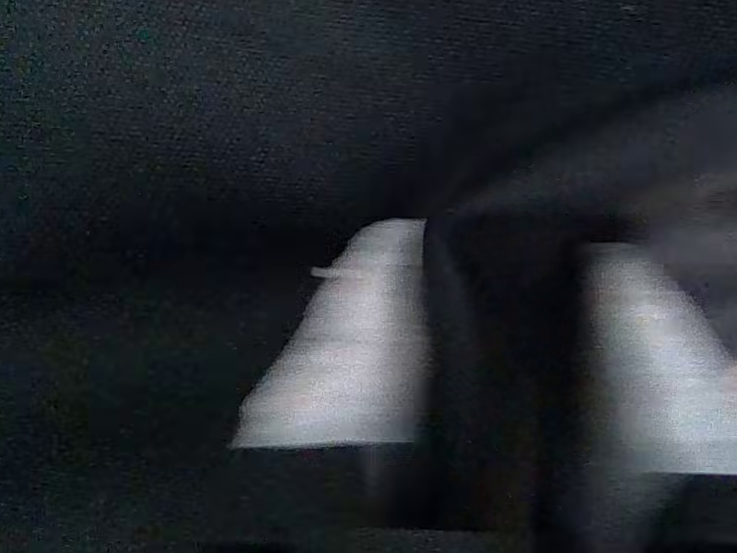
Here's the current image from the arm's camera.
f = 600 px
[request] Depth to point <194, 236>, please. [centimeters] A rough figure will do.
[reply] 12 centimeters.
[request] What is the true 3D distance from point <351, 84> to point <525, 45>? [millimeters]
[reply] 31 millimeters.
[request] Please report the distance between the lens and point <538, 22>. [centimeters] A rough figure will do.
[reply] 10 centimeters.
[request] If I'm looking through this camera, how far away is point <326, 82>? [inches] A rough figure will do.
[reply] 4 inches.
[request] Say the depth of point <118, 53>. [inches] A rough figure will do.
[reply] 4 inches.
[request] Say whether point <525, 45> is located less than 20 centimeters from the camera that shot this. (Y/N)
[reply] Y.
